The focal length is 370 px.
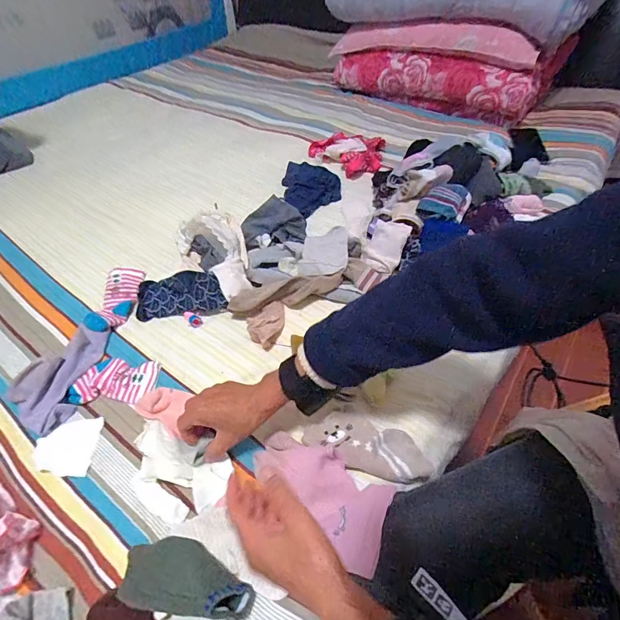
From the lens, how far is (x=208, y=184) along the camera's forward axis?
0.860m

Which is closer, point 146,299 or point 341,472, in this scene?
point 341,472

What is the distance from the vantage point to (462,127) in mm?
1005

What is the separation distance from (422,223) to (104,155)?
86.4 cm

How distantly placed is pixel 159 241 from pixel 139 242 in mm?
38

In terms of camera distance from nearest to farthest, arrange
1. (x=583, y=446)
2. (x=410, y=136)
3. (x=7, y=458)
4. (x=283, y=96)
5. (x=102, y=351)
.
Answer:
(x=583, y=446) → (x=7, y=458) → (x=102, y=351) → (x=410, y=136) → (x=283, y=96)

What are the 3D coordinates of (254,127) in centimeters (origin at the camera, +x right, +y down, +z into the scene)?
(-16.0, -52.4, 105.7)

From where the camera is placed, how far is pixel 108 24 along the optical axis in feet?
4.257

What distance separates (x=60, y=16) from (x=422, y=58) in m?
1.164

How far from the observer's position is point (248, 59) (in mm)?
1389

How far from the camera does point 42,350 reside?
57.5cm

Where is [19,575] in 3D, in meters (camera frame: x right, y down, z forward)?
(-0.306, 0.279, 0.387)

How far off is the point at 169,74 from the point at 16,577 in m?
1.481

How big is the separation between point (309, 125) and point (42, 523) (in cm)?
103.2

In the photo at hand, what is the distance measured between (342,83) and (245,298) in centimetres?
93.7

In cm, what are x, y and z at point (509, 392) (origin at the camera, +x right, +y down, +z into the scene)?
(43.8, 18.2, 80.8)

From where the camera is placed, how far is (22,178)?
95.2 cm

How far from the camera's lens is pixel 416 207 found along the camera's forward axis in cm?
67.6

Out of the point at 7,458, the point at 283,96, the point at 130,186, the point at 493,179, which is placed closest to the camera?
the point at 7,458

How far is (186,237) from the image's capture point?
69.8 centimetres

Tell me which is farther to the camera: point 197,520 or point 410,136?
point 410,136

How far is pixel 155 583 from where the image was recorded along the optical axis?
1.180ft

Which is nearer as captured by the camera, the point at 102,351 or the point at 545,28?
the point at 102,351
